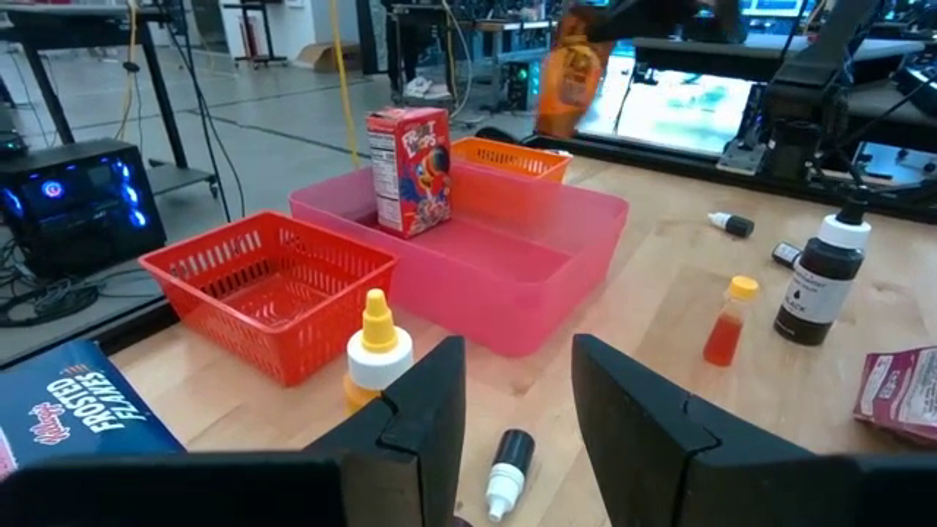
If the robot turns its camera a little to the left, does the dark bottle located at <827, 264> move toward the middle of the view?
No.

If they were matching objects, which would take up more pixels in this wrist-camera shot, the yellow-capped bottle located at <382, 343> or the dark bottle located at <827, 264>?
The yellow-capped bottle.

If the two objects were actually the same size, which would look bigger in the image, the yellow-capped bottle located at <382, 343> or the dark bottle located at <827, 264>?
The yellow-capped bottle.

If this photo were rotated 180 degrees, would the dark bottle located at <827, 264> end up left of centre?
Yes.

